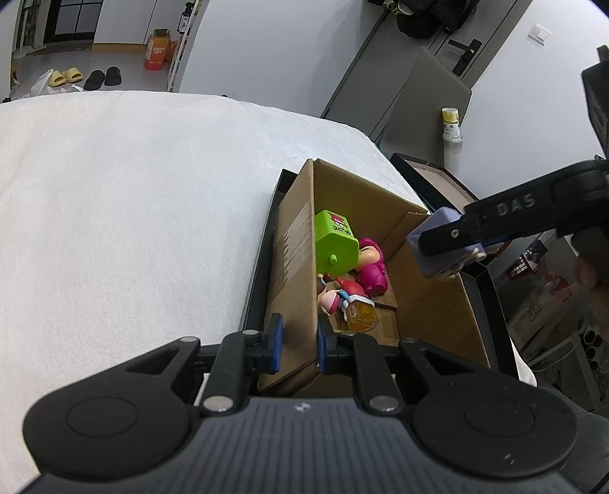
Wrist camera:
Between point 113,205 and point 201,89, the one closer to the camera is point 113,205.
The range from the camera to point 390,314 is 295 mm.
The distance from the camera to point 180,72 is 1167 mm.
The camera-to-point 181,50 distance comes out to 1138 mm.
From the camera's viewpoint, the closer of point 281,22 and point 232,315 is point 232,315.
